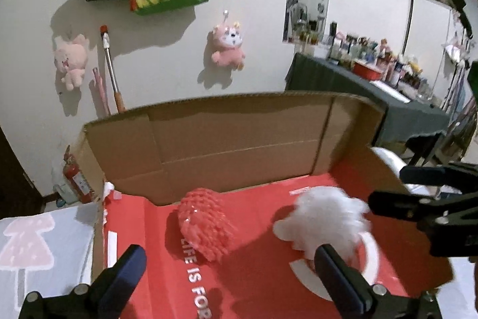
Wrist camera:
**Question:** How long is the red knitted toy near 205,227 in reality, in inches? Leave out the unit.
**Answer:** 3.1

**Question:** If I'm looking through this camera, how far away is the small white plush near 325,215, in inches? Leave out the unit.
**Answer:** 7.4

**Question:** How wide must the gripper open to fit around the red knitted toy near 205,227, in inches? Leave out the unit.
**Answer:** 1.8

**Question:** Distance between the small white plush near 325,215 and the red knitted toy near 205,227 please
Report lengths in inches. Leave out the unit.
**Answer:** 4.7

